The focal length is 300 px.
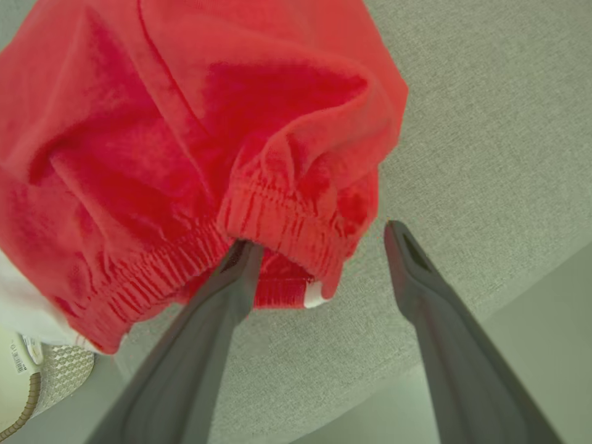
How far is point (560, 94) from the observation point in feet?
0.554

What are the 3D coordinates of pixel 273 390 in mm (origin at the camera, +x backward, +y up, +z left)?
(-153, -84, 11)

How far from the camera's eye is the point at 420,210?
0.165 meters

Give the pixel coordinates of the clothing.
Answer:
(160, 141)

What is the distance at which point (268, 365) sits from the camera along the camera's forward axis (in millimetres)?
151

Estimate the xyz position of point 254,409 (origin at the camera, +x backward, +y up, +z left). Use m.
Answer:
(-0.153, -0.094, 0.021)

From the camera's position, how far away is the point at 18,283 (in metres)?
0.117

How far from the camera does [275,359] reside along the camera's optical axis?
5.97 inches

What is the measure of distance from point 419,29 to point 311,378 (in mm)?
205

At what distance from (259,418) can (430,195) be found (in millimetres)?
147

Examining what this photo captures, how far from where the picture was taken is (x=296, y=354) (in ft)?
0.507

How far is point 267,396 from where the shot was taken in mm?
153

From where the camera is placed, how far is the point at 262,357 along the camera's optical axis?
0.151 m
